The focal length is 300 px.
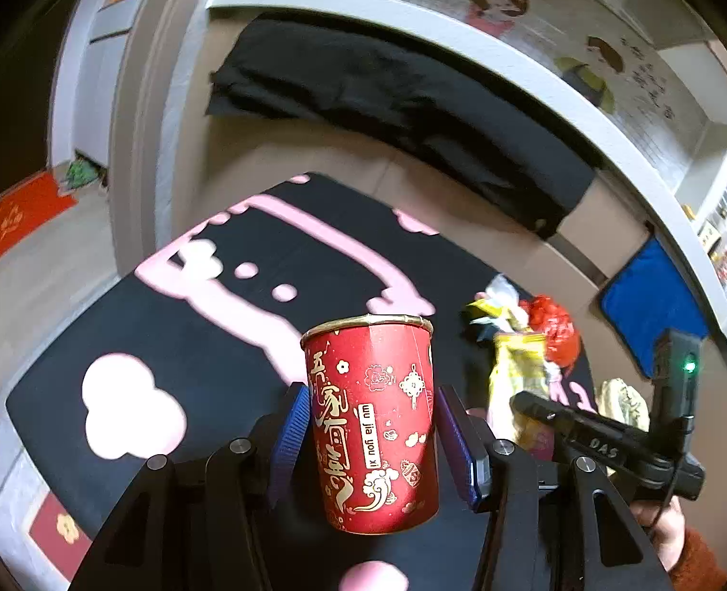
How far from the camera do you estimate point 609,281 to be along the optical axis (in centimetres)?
40.1

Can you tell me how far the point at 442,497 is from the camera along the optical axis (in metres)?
0.173

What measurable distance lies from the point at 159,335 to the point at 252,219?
182 mm

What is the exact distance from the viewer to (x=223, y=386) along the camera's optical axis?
17.8cm

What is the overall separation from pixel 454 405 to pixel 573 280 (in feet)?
1.590

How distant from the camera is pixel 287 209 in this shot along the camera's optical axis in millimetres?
362

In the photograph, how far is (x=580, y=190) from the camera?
333mm

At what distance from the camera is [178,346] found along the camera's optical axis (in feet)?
0.599

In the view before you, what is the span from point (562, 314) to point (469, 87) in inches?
13.32

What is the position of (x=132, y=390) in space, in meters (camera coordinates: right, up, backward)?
(-0.155, -0.060, -0.144)

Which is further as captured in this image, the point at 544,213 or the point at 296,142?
the point at 296,142

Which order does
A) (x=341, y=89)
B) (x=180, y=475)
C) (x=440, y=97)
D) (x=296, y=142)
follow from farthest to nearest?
(x=296, y=142), (x=341, y=89), (x=440, y=97), (x=180, y=475)

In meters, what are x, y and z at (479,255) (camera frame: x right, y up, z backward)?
(0.197, 0.070, -0.473)

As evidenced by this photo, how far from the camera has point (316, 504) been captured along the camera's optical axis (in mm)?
146

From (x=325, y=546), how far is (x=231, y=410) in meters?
0.106

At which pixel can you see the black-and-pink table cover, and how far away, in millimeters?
(226,333), 208 millimeters

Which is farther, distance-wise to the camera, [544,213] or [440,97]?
[544,213]

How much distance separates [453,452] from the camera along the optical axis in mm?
83
